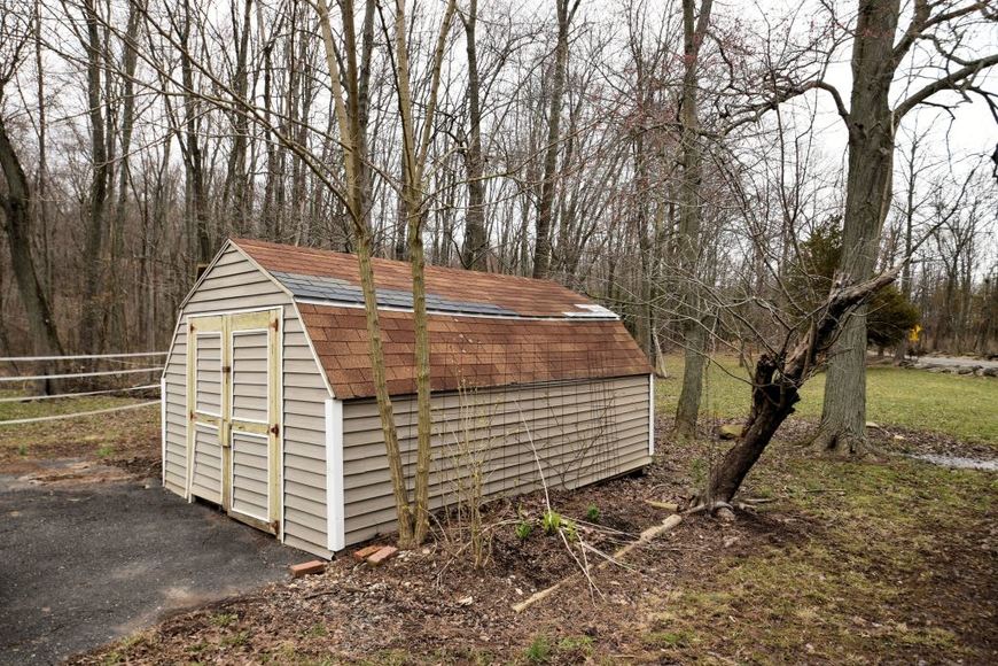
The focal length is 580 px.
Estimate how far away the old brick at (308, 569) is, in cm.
399.5
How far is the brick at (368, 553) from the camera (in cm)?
428.3
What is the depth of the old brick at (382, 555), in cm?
417.3
